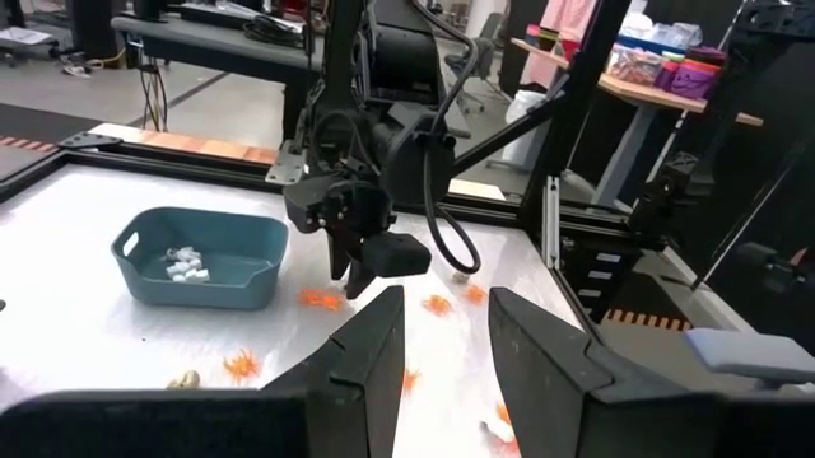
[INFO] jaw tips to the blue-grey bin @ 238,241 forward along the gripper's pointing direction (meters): 0.35
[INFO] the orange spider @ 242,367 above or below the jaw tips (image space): below
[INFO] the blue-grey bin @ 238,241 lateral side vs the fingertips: left
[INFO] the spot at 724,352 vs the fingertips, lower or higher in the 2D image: lower
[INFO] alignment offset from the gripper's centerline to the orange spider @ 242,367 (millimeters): left 161, down 182
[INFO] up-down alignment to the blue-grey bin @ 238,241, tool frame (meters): down 0.12
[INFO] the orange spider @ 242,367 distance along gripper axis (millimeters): 206
